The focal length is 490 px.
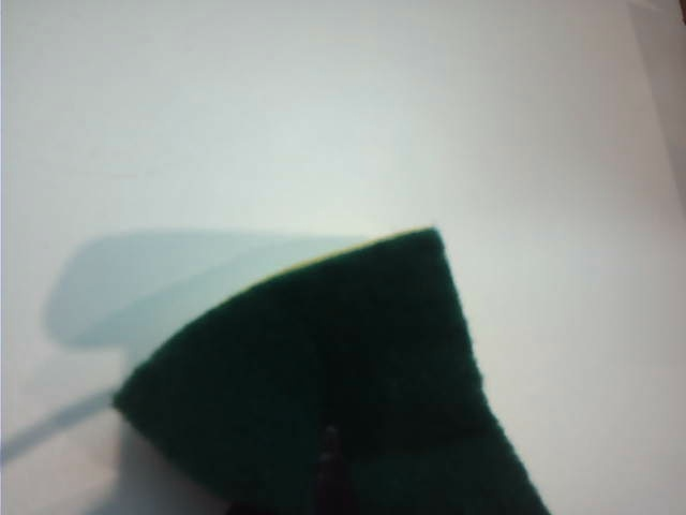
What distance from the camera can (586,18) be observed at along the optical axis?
0.176 metres

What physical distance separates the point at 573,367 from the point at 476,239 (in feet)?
0.154

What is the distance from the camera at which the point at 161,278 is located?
0.106 meters

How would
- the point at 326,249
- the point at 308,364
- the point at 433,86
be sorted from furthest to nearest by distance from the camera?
the point at 433,86 → the point at 326,249 → the point at 308,364

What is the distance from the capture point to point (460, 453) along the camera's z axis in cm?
9.1

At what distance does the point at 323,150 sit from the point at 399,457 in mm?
77

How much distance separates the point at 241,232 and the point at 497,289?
0.239ft

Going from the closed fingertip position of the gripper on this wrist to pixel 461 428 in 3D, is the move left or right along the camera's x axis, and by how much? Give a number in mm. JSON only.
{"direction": "right", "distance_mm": 30}

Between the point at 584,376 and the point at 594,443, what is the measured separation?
0.74 inches

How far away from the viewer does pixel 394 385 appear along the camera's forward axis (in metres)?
0.087

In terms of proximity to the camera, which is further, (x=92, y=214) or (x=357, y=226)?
(x=357, y=226)

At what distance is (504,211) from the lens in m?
0.145

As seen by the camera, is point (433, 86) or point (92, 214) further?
point (433, 86)

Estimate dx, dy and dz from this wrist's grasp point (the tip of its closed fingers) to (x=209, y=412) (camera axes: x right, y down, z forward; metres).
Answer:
(-0.015, -0.012, -0.013)

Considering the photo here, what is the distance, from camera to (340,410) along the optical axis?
0.087 meters

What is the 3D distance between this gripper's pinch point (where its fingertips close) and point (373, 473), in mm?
16

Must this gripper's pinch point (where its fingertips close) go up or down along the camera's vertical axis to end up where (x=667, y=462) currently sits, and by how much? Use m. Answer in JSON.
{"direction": "down", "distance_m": 0.024}

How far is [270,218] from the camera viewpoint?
0.118 meters

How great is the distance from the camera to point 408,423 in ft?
0.288

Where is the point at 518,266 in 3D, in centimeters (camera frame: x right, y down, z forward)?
(4.8, 0.2, 14.2)

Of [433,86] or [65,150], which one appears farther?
[433,86]

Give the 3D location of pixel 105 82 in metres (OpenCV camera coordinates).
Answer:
(-0.056, -0.040, 0.111)

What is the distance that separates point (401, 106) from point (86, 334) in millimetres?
98

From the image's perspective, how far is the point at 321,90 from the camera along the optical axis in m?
0.131

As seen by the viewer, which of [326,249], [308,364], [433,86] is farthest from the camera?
[433,86]

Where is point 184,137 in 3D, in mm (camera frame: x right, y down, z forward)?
(-39, -28, 115)
